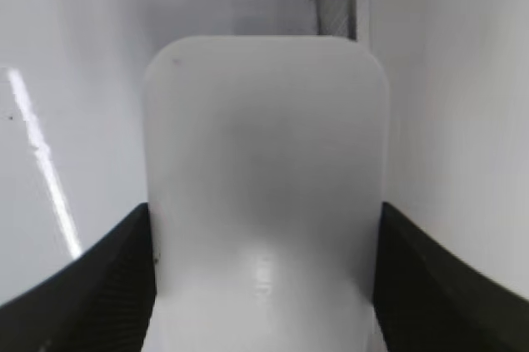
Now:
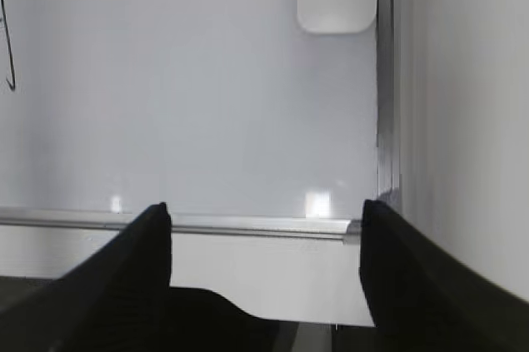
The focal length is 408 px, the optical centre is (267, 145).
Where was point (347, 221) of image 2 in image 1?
out of view
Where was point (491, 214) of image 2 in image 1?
out of view
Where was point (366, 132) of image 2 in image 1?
out of view
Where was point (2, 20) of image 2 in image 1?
out of view
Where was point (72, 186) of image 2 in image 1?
out of view
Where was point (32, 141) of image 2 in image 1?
out of view
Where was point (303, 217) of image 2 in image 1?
out of view
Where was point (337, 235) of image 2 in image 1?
out of view
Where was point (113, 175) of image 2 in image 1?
out of view
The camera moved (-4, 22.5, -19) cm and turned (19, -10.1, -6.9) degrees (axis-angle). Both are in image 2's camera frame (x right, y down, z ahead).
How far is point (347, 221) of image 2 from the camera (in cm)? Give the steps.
Same point in image 1: out of view, so can't triangulate
Depth by eye ≈ 35.6 cm
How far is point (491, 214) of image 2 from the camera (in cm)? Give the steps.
Same point in image 1: out of view, so can't triangulate
Depth by eye ≈ 34.0 cm
